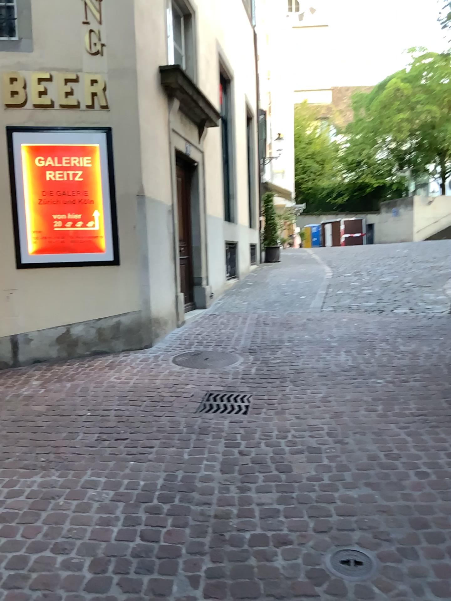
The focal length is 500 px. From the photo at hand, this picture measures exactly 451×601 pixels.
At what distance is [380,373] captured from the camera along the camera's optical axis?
431 cm

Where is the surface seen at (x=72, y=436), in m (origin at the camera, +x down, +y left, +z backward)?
(0.92, 0.98, -3.24)

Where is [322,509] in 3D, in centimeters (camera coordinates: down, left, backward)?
(100, -45, -233)

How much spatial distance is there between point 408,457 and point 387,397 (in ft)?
3.30

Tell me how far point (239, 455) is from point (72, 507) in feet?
3.24

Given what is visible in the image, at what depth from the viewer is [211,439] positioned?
3.19 metres

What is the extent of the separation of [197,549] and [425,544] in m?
0.93

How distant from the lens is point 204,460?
2891mm

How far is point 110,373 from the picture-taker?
4.80m

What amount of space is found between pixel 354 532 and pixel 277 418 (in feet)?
4.59

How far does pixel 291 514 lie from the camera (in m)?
2.31

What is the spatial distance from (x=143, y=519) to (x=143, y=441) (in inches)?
34.8

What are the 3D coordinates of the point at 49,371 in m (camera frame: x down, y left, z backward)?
(0.77, 1.74, -4.98)

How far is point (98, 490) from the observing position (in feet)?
8.32

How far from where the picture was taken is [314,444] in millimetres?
3047

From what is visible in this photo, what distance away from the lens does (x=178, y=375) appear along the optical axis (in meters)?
4.68

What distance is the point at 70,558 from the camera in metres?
2.01
